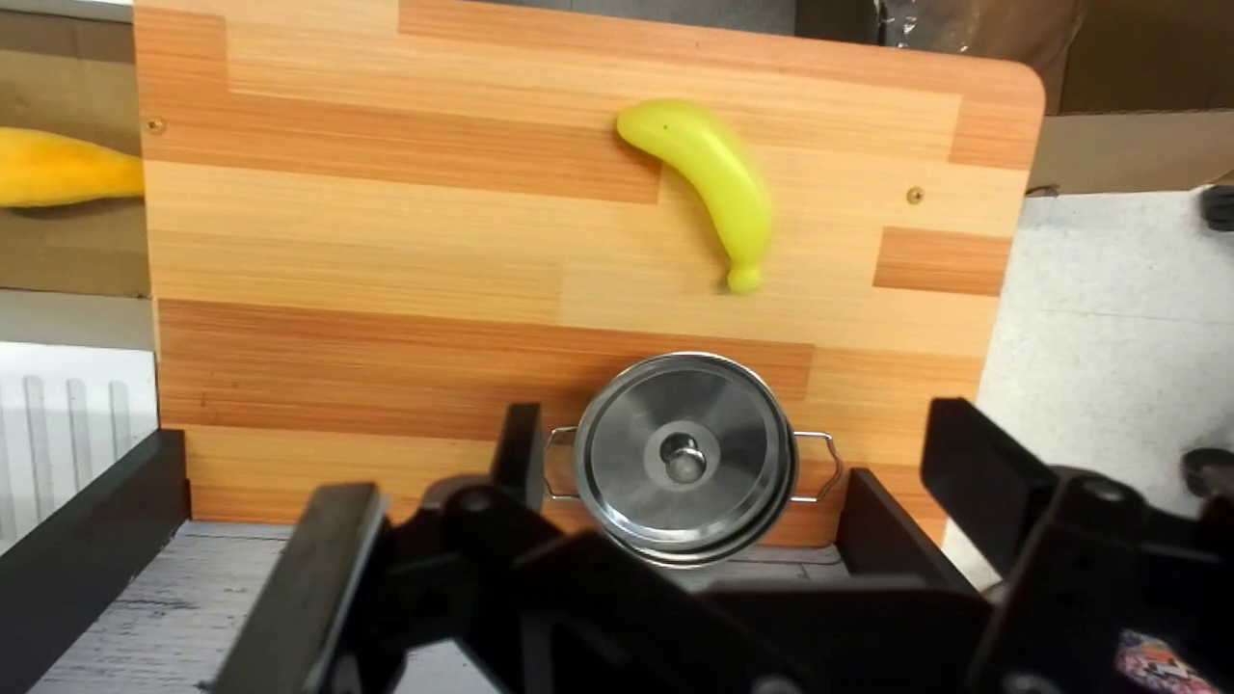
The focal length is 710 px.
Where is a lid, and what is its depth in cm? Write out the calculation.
Position in the image: (683, 444)
Edge pixels: (592, 514), (777, 403)
Size in pixels = √((777 - 592)² + (514 - 403)²) = 216 px
Actual size ≈ 10.1 cm
Depth = focal length × actual size / size in pixels = 710 × 10.1 / 216 = 33.2 cm
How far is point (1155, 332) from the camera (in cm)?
103.2
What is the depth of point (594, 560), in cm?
9.1
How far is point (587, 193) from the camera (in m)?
0.32
